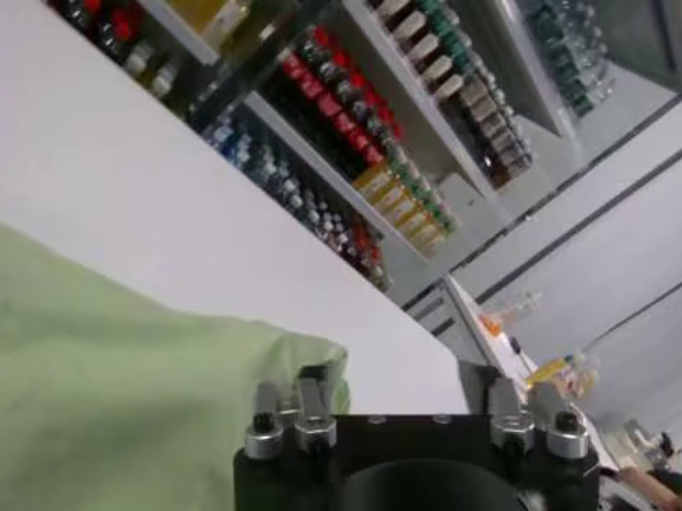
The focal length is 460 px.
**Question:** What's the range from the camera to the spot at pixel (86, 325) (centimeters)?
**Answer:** About 24.9 centimeters.

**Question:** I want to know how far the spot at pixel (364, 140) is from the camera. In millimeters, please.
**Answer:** About 1387 millimeters.

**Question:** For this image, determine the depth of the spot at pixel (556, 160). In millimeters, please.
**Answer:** About 1586 millimeters from the camera.

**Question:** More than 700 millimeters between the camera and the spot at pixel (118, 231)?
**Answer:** no

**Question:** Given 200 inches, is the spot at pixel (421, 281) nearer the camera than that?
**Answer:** yes

